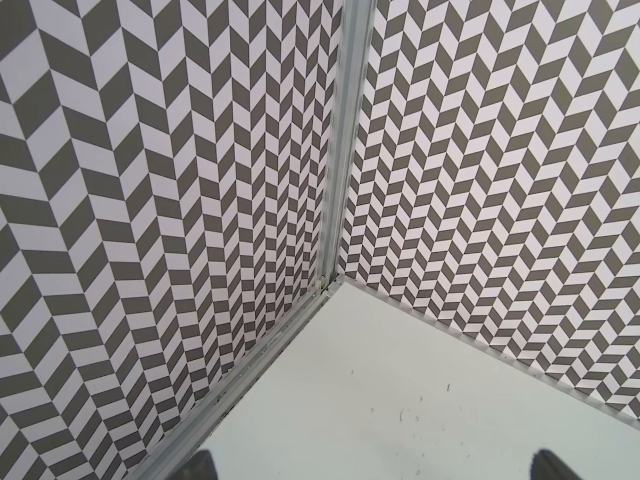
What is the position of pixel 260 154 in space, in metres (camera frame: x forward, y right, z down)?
(0.422, -0.062, -0.089)

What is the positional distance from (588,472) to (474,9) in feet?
1.821

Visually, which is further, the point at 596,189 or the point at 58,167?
the point at 596,189

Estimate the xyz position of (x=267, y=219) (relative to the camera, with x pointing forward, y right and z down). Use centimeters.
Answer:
(48.1, -6.3, -2.2)

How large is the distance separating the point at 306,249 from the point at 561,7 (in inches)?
17.59

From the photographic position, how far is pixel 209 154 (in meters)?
0.360

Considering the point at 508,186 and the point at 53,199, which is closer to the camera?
the point at 53,199

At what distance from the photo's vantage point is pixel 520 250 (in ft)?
1.585

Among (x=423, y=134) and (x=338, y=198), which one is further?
(x=338, y=198)

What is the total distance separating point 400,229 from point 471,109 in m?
0.200

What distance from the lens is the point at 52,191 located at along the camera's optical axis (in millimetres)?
262

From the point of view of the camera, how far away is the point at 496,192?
1.545ft

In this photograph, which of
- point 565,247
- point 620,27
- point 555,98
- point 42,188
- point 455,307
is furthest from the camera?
point 455,307

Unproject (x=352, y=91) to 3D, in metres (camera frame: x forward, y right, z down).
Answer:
(0.496, 0.051, -0.187)

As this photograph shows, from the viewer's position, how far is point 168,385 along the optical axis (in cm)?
43.5

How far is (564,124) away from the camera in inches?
15.69

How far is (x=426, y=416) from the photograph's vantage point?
472mm

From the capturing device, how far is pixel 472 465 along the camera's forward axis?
42.4 cm

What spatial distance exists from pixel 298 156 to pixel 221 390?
0.327 metres

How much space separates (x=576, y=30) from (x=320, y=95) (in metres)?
0.296

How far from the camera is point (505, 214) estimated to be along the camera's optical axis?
0.476 m

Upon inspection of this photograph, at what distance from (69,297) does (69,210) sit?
0.066 meters

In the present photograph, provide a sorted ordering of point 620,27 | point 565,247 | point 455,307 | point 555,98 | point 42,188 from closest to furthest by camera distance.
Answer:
1. point 42,188
2. point 620,27
3. point 555,98
4. point 565,247
5. point 455,307
